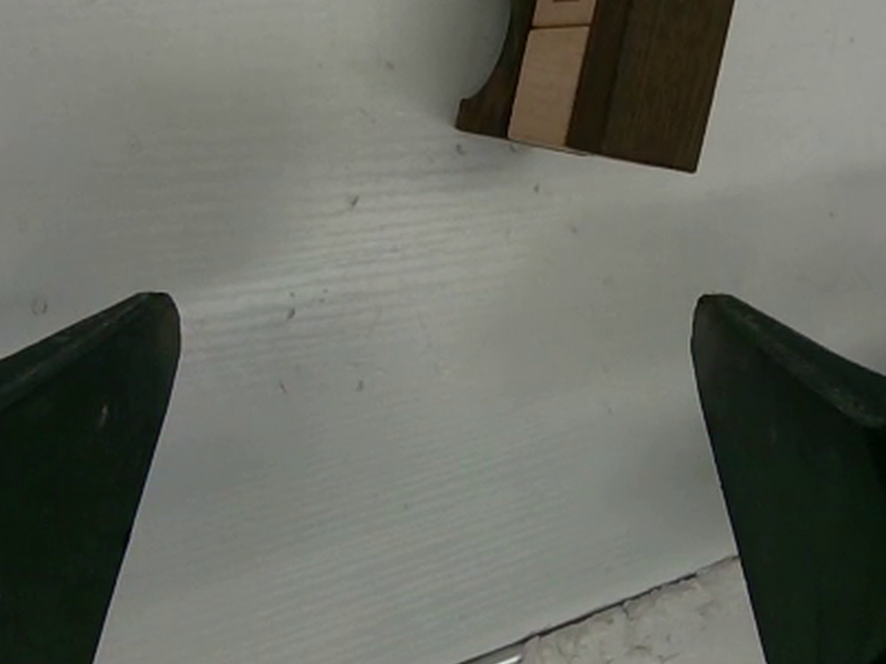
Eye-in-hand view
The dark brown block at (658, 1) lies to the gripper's right.
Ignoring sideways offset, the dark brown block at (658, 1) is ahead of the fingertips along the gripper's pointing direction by 8 cm.
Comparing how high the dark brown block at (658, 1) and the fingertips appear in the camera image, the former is higher.
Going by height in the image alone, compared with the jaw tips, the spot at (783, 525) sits lower.
